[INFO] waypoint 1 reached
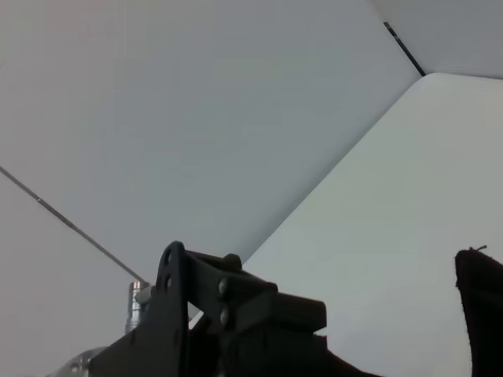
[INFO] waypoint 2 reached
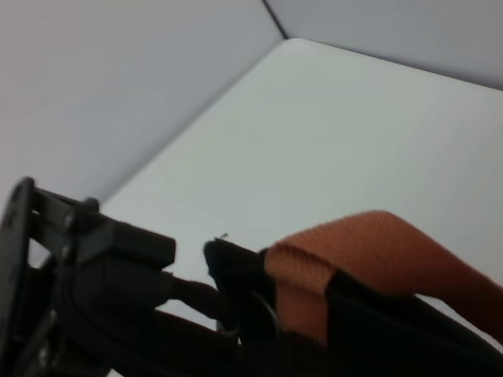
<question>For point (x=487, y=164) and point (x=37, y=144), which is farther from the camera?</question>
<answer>Point (x=37, y=144)</answer>
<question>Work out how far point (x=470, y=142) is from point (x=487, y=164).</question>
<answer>3.0 centimeters</answer>
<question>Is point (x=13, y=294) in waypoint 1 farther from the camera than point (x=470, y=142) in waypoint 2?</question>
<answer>Yes</answer>
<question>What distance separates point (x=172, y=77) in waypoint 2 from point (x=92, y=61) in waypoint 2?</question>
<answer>9.1 centimeters</answer>
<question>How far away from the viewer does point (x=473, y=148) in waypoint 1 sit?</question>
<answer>58.3 centimeters</answer>
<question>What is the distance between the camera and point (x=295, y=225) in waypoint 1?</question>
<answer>71.6 centimeters</answer>
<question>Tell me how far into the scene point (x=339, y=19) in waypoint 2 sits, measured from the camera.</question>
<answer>64.2 centimeters</answer>
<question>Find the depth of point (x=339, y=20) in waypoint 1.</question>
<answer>70.5 centimeters</answer>
